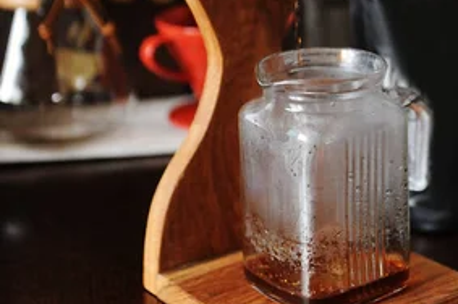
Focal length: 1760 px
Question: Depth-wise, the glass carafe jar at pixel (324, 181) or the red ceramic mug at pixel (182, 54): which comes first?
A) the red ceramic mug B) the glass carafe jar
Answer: B) the glass carafe jar

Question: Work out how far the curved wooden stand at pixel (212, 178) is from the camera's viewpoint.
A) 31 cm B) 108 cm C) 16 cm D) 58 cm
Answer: B) 108 cm

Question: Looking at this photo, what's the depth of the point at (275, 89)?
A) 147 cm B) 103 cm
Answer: B) 103 cm

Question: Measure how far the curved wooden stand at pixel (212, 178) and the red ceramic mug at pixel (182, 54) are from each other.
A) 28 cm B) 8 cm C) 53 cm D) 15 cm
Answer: A) 28 cm

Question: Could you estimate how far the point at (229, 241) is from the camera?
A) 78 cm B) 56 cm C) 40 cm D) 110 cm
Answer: D) 110 cm

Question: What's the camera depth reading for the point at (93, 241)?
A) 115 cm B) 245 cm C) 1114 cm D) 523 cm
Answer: A) 115 cm

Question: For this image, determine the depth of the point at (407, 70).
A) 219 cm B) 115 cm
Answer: B) 115 cm

